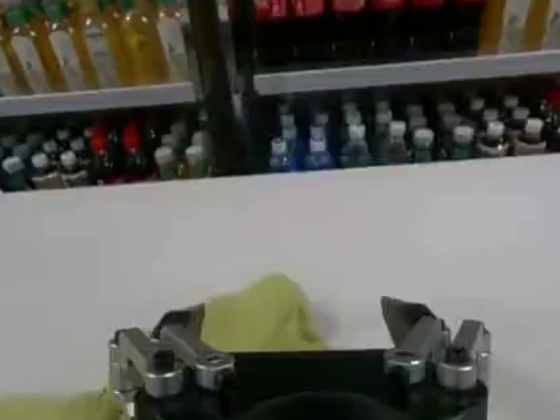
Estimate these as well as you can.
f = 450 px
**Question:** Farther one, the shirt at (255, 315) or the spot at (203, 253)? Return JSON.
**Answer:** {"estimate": "spot at (203, 253)"}

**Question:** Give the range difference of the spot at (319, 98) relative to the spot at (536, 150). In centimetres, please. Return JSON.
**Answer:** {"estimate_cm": 19}

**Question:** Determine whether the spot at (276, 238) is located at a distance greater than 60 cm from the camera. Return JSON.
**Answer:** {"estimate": false}

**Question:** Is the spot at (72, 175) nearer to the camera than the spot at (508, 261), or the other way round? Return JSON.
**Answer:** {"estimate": "spot at (508, 261)"}

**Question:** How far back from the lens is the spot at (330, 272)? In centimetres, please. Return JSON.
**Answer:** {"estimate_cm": 30}

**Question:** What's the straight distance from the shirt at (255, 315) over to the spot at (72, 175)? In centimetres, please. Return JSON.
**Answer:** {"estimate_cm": 85}

